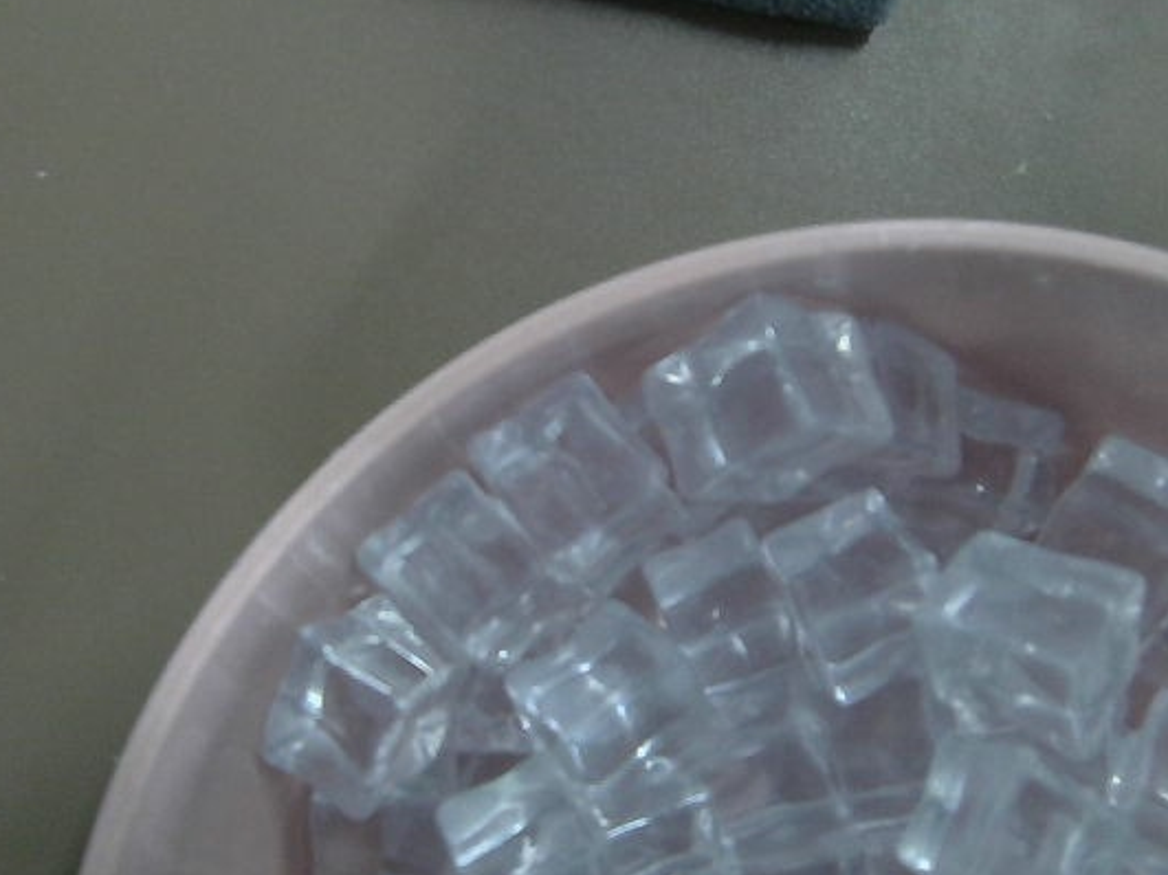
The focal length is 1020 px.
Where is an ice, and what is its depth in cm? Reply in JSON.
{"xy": [852, 568], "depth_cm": 16.5}
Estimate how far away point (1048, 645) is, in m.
0.160
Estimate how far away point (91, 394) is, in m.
0.217
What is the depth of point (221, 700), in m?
0.153
